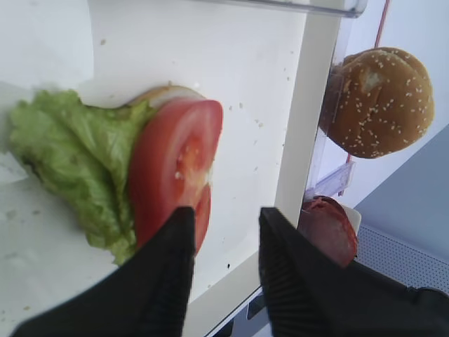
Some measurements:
What movement along the gripper's own three axes takes its tips to the lettuce leaf at (77,145) in inches? 2.3 left / 0.9 up / 1.1 forward
